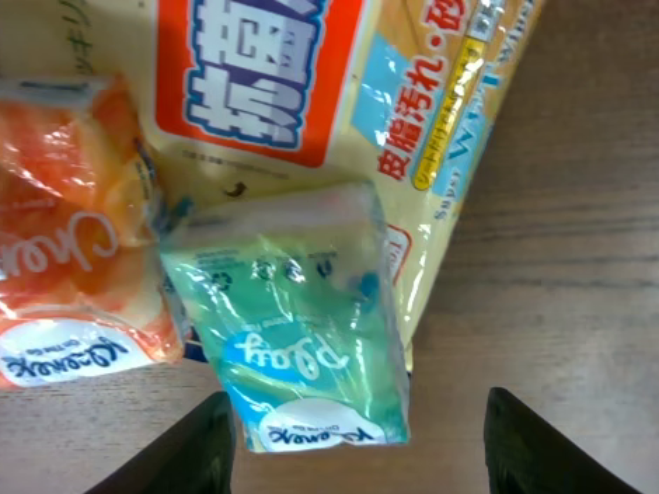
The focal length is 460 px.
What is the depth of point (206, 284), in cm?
9.9
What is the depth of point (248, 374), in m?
0.110
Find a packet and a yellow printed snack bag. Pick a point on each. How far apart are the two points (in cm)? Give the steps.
Packet: at (275, 260), depth ~ 9.7 cm
Yellow printed snack bag: at (303, 93), depth ~ 10.6 cm
Difference across the image ~ 3.9 cm
Depth difference = 10.6 - 9.7 = 0.9 cm
Straight-line distance = sqrt(difference across the image**2 + depth difference**2) = sqrt(3.9**2 + 0.9**2) = 4.0 cm
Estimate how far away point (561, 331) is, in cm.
16.6
